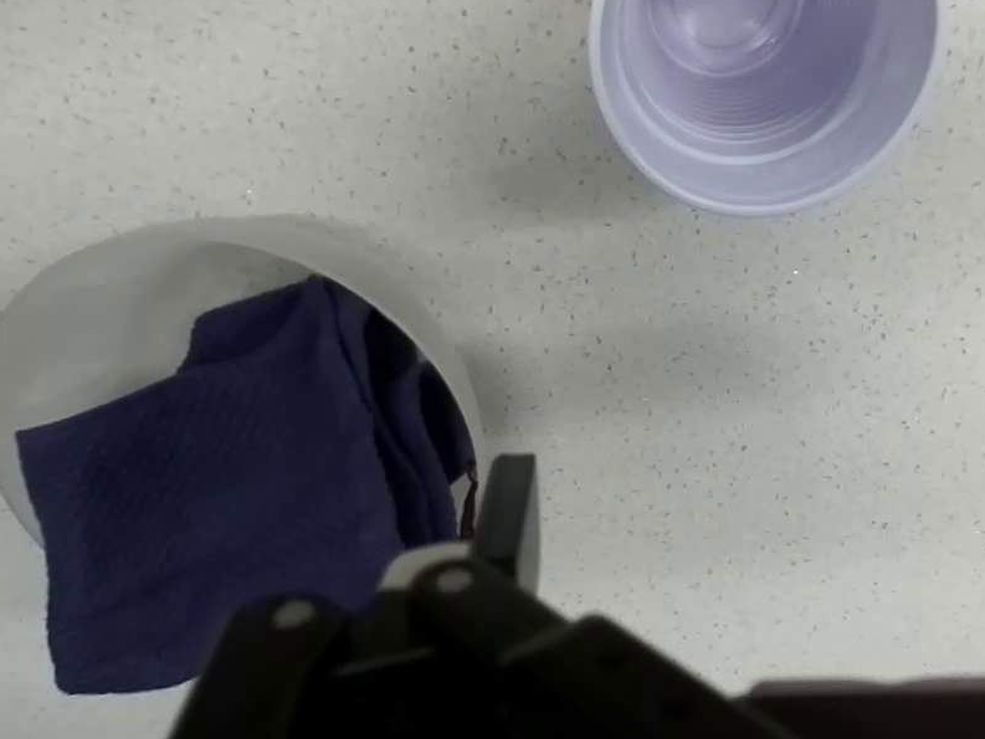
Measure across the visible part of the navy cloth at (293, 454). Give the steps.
Real size: about 17.7 cm
Edges: (47, 560), (445, 390)
Size in the image = sqrt((445 - 47)^2 + (560 - 390)^2) = 433 px
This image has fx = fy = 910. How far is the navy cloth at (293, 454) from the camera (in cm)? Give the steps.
Depth = focal length * real size / size in the image = 910 * 17.7 / 433 = 37.2 cm
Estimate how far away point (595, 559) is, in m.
0.489
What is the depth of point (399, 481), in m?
0.375
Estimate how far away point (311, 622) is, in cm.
10.6
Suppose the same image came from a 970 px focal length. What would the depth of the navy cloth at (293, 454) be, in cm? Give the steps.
Depth = focal length * real size / size in the image = 970 * 17.7 / 433 = 39.7 cm
